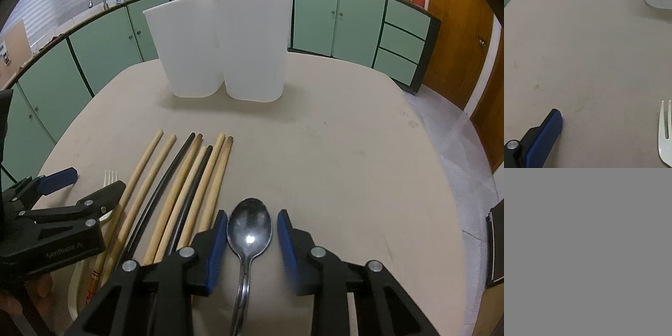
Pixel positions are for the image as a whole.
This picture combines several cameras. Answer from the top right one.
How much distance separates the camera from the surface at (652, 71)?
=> 13.3 cm
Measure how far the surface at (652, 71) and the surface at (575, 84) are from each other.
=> 6.6 cm
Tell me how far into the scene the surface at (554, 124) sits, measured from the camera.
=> 11.1 cm
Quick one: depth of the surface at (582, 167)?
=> 10.7 cm
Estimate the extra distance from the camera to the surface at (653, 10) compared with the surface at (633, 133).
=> 6.1 cm
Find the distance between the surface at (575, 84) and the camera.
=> 14.1 cm
